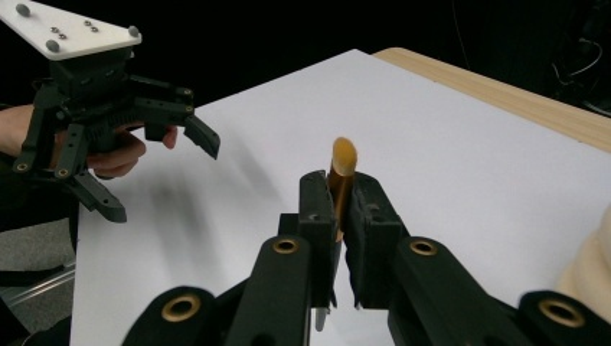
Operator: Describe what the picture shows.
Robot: A black gripper holds a slender brush-like object with a tan tip over a white tabletop, while a person's hand holds another black gripper with a white top plate at the left.
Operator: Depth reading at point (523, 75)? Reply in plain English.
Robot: The depth is 1230 millimetres.
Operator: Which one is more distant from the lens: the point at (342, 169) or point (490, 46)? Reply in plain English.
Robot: Farther: point (490, 46)
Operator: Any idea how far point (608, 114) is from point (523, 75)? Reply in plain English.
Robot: Close to 473 millimetres.
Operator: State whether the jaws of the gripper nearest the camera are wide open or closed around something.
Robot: They are closed around a slender object.
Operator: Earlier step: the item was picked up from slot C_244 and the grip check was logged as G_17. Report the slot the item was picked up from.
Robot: The item was picked up from slot C_244.
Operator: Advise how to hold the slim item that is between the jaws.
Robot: Grip it gently but firmly.
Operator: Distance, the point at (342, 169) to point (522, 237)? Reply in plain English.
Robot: Close to 241 millimetres.
